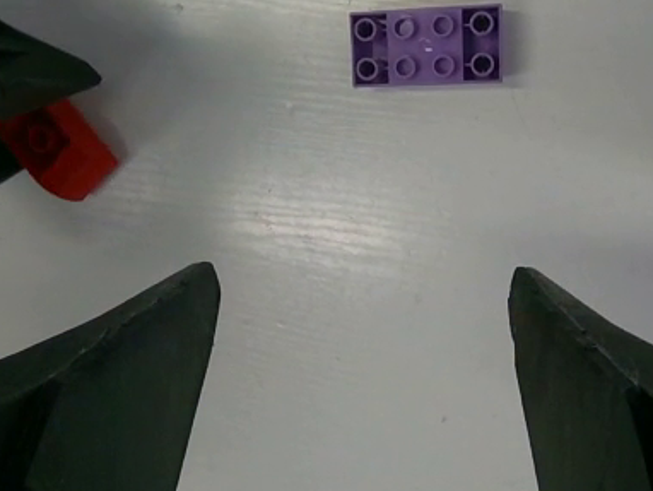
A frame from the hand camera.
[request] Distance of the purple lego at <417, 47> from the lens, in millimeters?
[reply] 279 mm
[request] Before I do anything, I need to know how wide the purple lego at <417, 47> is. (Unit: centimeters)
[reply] 3.1 cm
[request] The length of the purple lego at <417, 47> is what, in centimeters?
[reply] 6.2 cm
